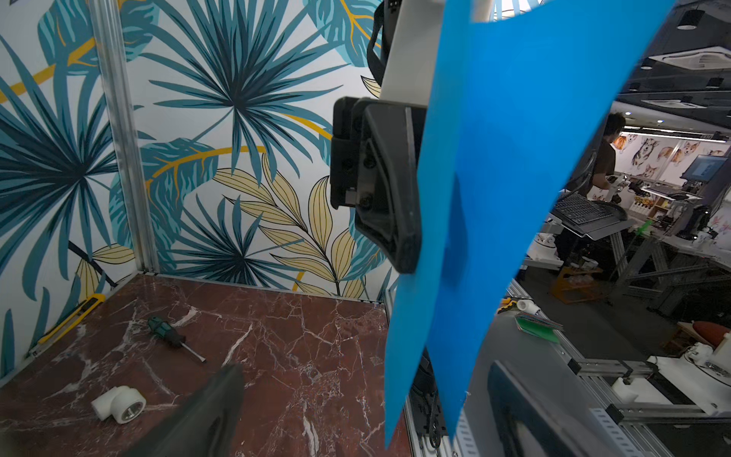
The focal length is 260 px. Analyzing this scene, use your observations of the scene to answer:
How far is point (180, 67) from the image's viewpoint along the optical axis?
589 millimetres

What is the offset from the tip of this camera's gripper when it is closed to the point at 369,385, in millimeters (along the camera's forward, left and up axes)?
(475, -10, -280)

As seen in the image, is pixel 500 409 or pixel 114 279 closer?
pixel 500 409

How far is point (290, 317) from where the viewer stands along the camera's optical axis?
69.2 centimetres

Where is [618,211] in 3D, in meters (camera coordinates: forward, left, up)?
(0.822, -0.819, 0.047)

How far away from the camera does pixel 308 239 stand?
2.572 ft

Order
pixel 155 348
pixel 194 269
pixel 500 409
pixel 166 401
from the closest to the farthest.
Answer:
pixel 500 409 → pixel 166 401 → pixel 155 348 → pixel 194 269

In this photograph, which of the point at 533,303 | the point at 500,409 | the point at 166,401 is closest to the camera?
the point at 500,409

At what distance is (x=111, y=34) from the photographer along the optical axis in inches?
21.48

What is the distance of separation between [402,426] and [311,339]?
271 millimetres

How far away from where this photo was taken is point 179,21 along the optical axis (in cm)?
55.5

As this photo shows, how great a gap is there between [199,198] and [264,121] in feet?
0.920

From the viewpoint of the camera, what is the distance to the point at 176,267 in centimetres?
79.4

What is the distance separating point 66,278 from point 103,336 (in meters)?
0.148

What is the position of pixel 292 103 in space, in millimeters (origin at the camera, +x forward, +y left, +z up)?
(629, 178, 287)

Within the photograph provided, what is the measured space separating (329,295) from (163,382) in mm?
429

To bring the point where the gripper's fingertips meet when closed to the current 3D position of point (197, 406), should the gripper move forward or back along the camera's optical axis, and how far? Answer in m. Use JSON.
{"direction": "back", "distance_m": 0.024}

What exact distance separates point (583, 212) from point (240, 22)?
977 millimetres

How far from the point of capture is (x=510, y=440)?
8.2cm

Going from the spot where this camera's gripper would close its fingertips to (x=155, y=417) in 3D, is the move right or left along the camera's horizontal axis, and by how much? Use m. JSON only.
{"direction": "left", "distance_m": 0.359}

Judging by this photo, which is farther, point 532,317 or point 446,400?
point 532,317

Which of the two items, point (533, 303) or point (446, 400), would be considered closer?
point (446, 400)

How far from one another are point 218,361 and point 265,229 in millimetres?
340

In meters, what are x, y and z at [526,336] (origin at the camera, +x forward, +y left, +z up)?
(0.805, -0.510, -0.321)

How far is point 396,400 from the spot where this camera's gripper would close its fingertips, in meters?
0.036

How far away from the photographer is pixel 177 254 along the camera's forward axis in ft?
2.549

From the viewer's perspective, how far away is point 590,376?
713 mm
